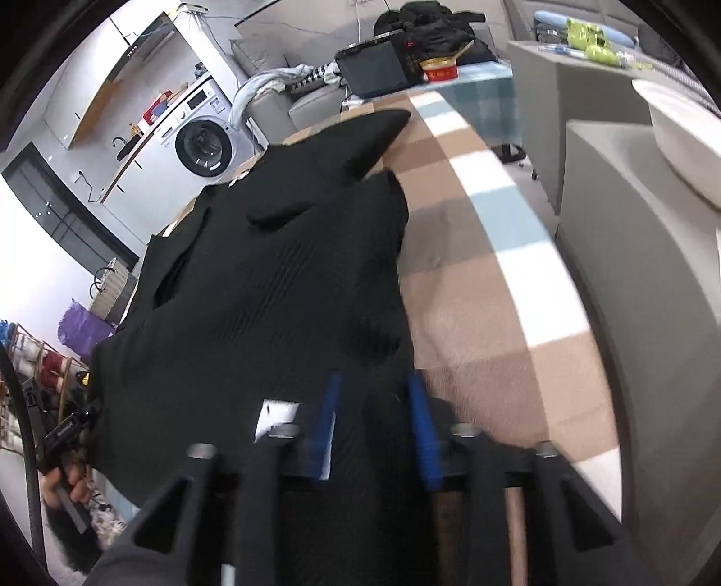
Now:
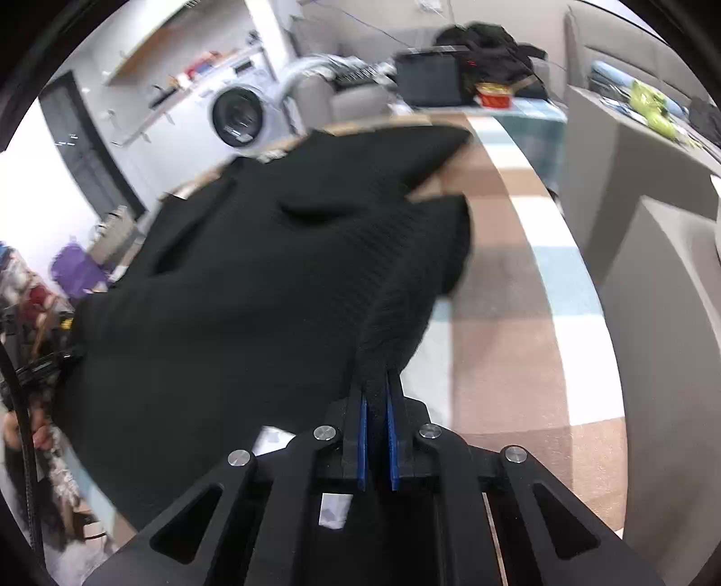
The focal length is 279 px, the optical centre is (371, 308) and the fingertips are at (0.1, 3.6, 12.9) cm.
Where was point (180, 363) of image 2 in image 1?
[193, 374]
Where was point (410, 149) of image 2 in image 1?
[354, 140]
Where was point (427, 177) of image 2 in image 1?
[377, 160]
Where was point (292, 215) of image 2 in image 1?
[261, 225]
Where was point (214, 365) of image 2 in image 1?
[220, 366]
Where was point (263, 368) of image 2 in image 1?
[258, 355]
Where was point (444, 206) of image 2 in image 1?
[375, 182]
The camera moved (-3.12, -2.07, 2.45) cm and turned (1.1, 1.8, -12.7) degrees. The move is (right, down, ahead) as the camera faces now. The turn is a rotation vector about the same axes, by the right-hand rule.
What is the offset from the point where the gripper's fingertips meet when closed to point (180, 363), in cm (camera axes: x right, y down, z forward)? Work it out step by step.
In image 1: (193, 374)
Lens distortion: too large to triangulate
Depth by eye ~ 18.2 cm
Right of the camera ~ -15.3 cm
Down from the camera ~ 4.4 cm
From the fingertips = (right, down, depth) - fingertips = (-15.3, 4.4, 18.2) - (0.1, 3.6, 12.9) = (-15.4, 0.8, 5.3) cm
Would closing now pinch that exact spot? no
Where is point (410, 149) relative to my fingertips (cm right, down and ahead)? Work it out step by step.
In image 1: (354, 140)
Lens distortion: too large to triangulate
Depth by eye ~ 27.5 cm
Right of the camera ~ 4.4 cm
Down from the camera ~ -17.9 cm
From the fingertips = (right, down, depth) - fingertips = (4.4, -17.9, 27.5) - (0.1, 3.6, 12.9) = (4.3, -21.5, 14.6) cm
Would closing now pinch that exact spot? no
